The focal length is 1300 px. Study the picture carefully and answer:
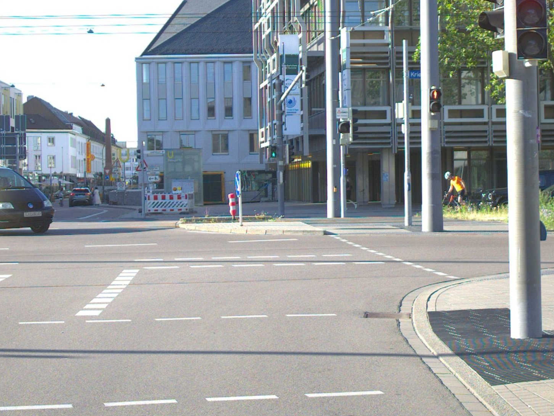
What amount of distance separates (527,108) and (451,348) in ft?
189

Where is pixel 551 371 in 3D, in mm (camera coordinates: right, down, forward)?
(2050, 1207, 9752)

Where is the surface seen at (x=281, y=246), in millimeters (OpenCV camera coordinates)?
(80, 766, 25949)

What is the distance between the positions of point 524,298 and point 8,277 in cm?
805

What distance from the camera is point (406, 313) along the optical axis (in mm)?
14275

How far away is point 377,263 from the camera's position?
2179 centimetres

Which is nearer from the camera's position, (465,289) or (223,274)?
(465,289)

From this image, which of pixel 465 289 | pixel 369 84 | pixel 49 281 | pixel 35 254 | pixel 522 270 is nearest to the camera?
pixel 465 289

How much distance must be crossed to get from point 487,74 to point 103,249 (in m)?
45.3

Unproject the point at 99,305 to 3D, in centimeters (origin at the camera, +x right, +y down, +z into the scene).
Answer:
(-203, 112, 1498)

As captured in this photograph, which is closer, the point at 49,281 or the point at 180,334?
the point at 180,334

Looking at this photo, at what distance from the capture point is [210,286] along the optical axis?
703 inches

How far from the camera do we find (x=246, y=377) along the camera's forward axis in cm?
980

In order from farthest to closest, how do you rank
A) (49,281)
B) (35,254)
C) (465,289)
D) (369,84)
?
(369,84), (35,254), (49,281), (465,289)

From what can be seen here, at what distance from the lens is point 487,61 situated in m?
61.3

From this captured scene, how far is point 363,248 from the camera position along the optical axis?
25.4 m

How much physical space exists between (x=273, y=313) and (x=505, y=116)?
2125 inches

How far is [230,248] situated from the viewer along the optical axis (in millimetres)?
25500

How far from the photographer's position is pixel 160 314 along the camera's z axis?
559 inches

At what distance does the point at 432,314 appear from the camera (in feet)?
46.7

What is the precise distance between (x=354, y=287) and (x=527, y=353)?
6.54 metres

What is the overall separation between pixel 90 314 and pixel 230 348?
3.07 metres

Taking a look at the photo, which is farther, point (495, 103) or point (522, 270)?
point (495, 103)
